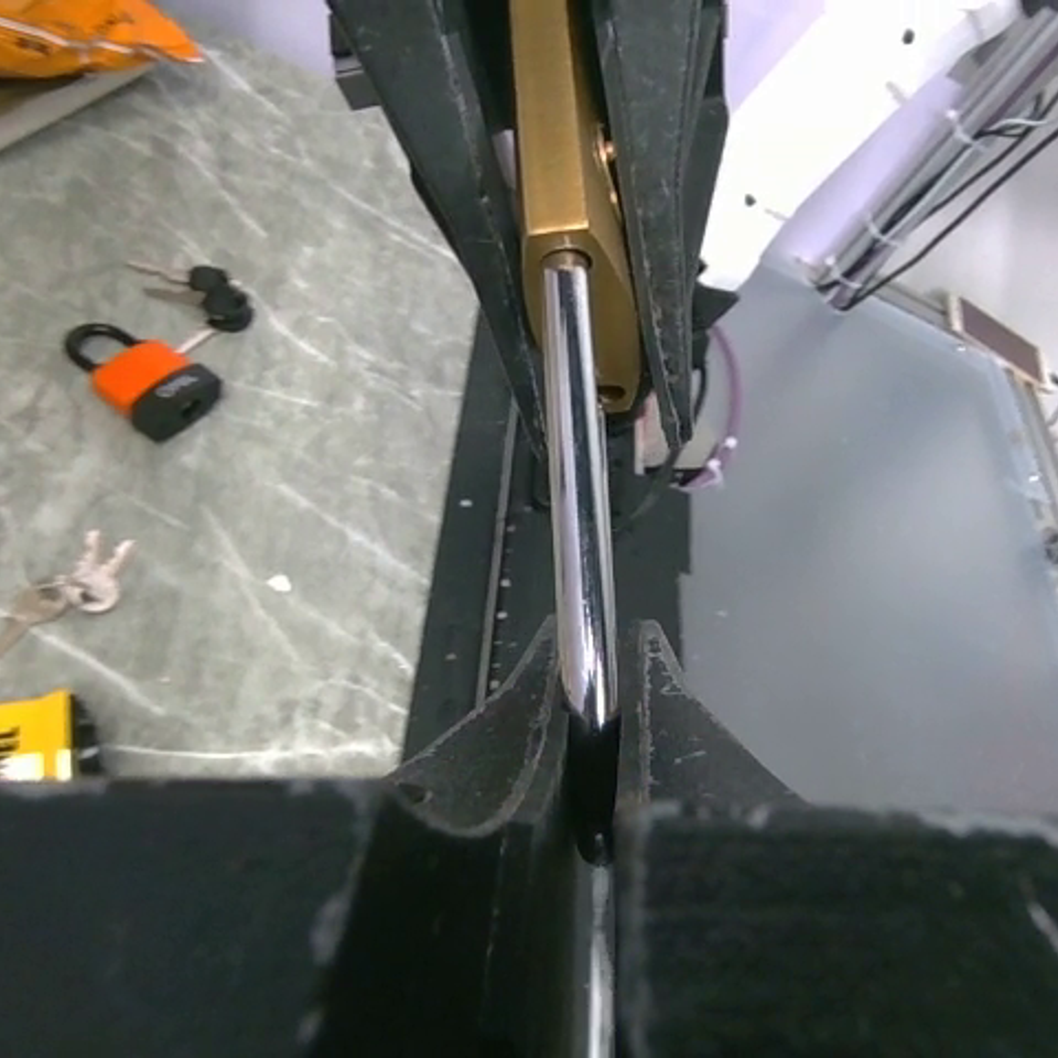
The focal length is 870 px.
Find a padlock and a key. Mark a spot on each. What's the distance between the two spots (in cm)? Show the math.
Padlock: pixel (150, 384), depth ≈ 42.0 cm
Key: pixel (42, 600), depth ≈ 36.7 cm
Difference in the image plane ≈ 10.3 cm
Depth difference = 42.0 - 36.7 = 5.3 cm
Total distance = √(difference in the image plane² + depth difference²) = √(10.3² + 5.3²) = 11.6 cm
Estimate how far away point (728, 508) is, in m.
0.60
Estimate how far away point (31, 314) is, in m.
0.43
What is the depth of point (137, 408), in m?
0.41
